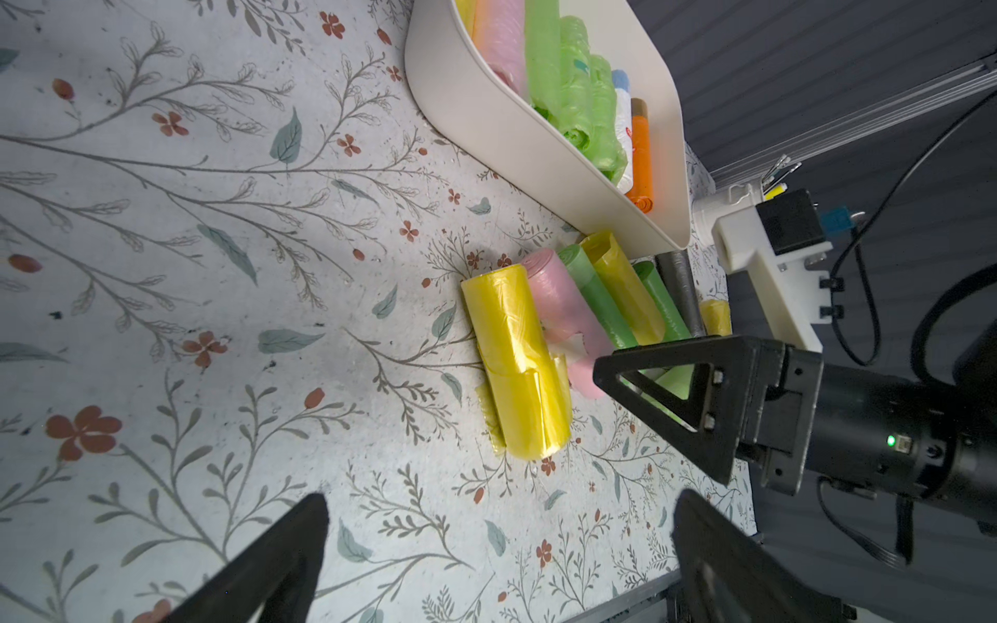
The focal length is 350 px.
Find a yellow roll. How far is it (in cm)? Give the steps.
Position in the image: (527, 375)
Edge pixels: (498, 270), (549, 455)
Apparent size = √((549 − 498)² + (455 − 270)²) = 192 px
True size ≈ 12.7 cm
Distance = focal length × true size ÷ apparent size = 350 × 12.7 ÷ 192 = 23.2 cm
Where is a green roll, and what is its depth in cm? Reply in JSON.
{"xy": [576, 81], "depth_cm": 34.6}
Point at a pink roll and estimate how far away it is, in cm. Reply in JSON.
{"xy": [566, 314], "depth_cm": 28.7}
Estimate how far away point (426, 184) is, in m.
0.265
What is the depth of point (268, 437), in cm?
17.4
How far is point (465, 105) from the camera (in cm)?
24.3
